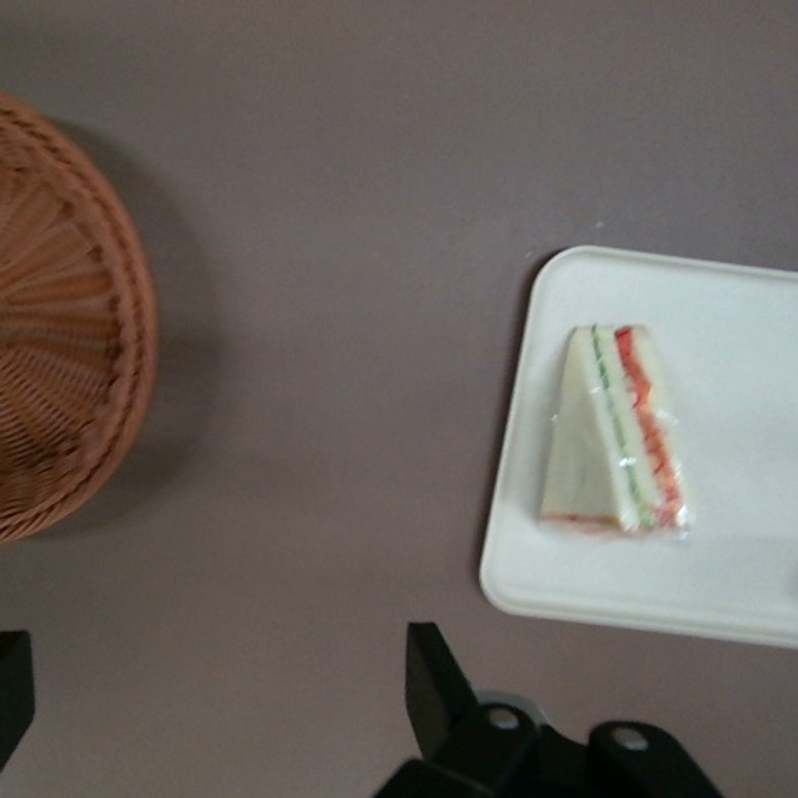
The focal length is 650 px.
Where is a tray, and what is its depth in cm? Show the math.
Pixel: (758, 567)
Edges: (658, 631), (703, 261)
Size in pixels = √((703 - 658)² + (631 - 261)²) = 373 px
Actual size ≈ 27.0 cm
Depth = focal length · actual size / size in pixels = 650 · 27.0 / 373 = 47.1 cm
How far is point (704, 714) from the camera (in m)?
0.494
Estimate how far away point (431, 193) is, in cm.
42.7
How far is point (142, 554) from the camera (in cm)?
48.1
